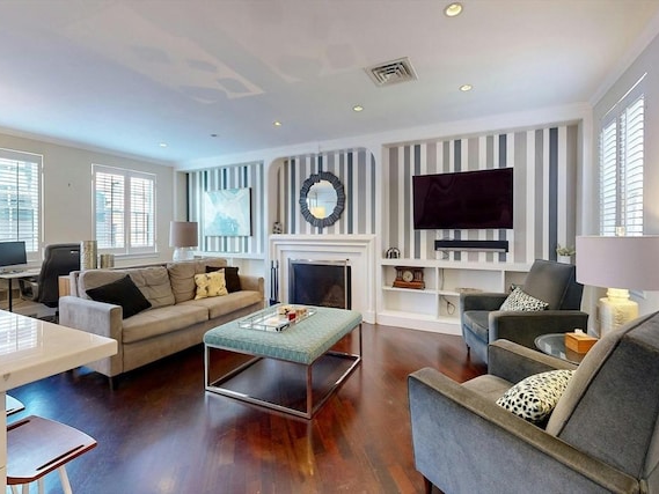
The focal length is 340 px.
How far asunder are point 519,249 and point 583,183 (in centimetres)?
94

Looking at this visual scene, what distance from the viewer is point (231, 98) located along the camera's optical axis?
11.0 ft

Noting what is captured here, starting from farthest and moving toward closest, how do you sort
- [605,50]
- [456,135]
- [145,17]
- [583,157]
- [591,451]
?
[456,135]
[583,157]
[605,50]
[145,17]
[591,451]

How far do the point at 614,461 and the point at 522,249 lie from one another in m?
3.41

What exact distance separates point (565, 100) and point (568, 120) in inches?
9.9

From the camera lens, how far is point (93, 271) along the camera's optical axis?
3.12m

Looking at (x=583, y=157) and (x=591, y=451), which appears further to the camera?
(x=583, y=157)

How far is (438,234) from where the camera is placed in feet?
14.5

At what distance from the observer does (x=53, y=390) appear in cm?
265

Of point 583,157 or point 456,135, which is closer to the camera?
point 583,157

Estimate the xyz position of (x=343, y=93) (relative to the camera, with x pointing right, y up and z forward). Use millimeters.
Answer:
(130, 1459, 3214)

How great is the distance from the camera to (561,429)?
1.11 metres

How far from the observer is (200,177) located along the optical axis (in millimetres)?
6560

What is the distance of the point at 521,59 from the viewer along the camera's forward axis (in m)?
2.60

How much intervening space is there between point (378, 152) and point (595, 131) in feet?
7.60

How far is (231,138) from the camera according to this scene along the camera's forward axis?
475cm

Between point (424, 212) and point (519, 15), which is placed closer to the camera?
point (519, 15)

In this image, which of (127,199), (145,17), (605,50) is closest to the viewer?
(145,17)

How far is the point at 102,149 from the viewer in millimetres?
5324

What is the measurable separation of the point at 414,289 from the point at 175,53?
11.6 feet

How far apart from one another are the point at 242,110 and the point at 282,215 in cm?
216

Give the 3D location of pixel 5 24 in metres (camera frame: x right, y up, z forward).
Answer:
(-2.06, 1.42, 2.15)

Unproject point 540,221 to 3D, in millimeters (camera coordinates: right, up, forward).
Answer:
(2450, 297, 3959)
